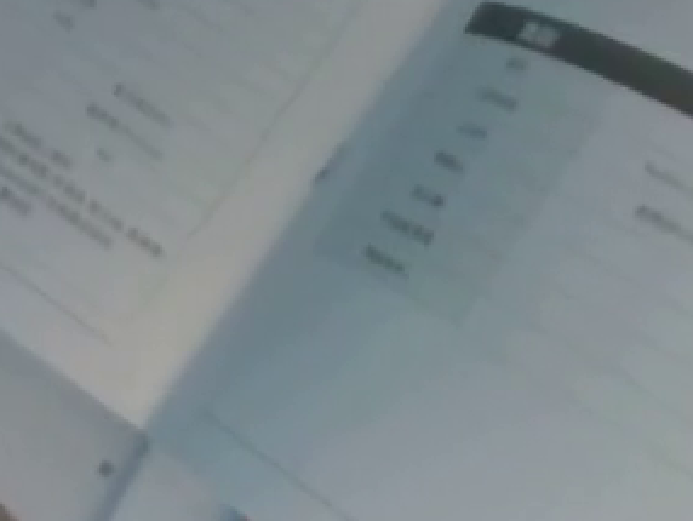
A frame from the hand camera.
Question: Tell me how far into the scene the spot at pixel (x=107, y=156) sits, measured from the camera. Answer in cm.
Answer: ~33.2 centimetres

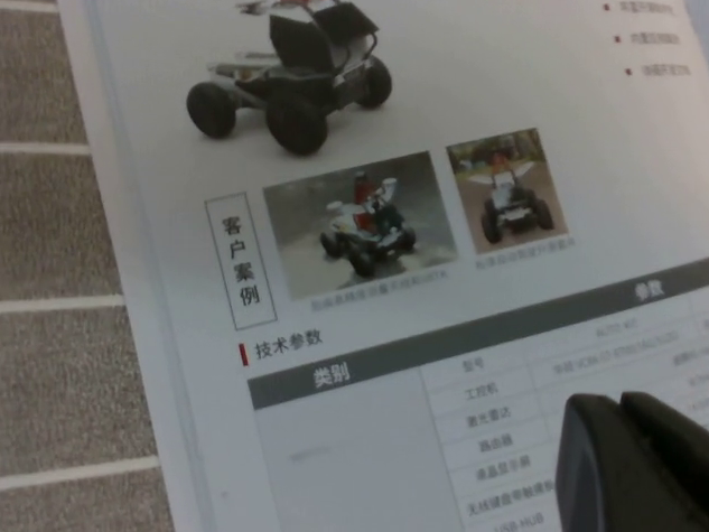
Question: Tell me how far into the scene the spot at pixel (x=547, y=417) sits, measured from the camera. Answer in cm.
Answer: ~18.2 centimetres

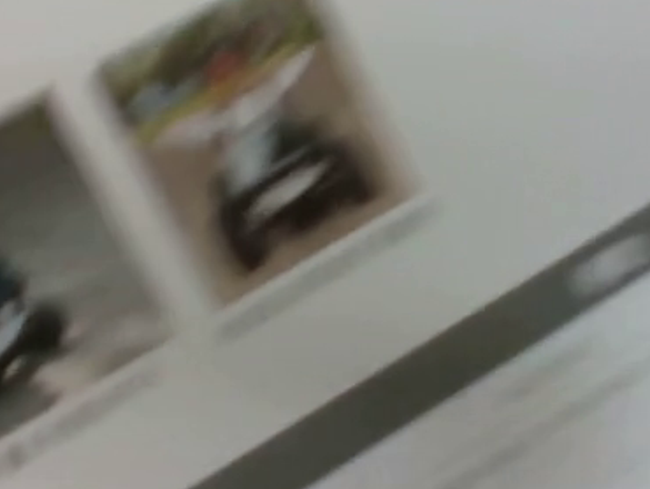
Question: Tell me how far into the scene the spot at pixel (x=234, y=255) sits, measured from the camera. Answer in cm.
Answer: ~12.8 centimetres

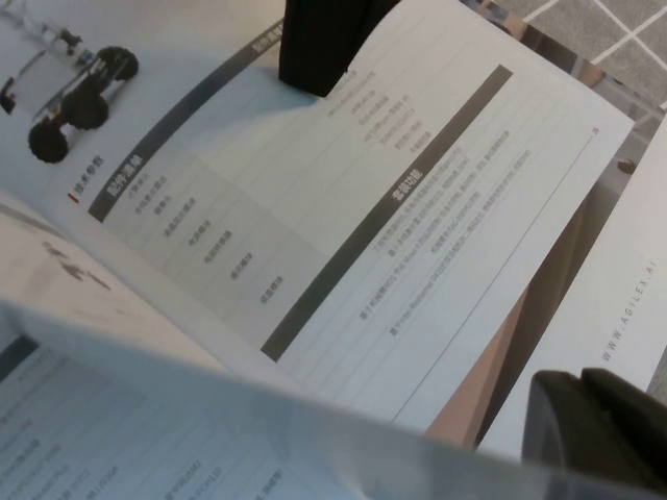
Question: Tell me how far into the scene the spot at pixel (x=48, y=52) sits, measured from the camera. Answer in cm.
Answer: ~26.3 centimetres

